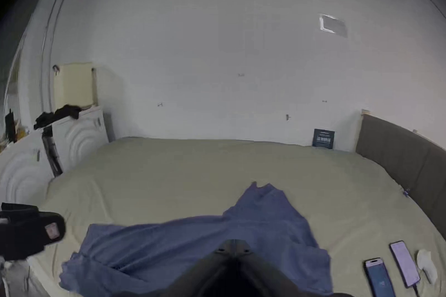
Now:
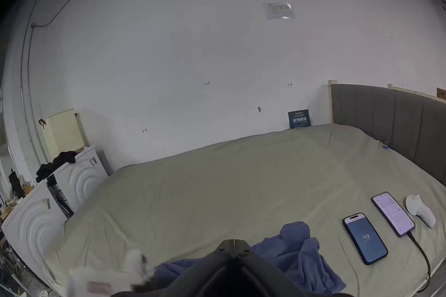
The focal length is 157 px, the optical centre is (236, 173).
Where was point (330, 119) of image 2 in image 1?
[353, 148]
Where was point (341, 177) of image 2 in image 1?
[364, 215]
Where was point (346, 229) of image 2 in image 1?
[365, 273]
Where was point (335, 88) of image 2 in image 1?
[367, 119]
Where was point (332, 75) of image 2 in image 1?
[366, 106]
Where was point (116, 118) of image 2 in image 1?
[134, 83]
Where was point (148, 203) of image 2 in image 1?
[146, 187]
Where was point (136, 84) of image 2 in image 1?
[166, 53]
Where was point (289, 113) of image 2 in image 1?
[315, 130]
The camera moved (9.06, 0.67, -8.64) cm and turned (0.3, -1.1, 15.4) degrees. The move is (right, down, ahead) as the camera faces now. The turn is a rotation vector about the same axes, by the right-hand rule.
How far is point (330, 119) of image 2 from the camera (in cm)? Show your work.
Same point in image 1: (353, 148)
Lens distortion: too large to triangulate
Depth ≈ 113.6 cm
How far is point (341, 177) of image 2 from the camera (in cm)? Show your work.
Same point in image 1: (364, 215)
Lens distortion: too large to triangulate
Depth ≈ 48.2 cm
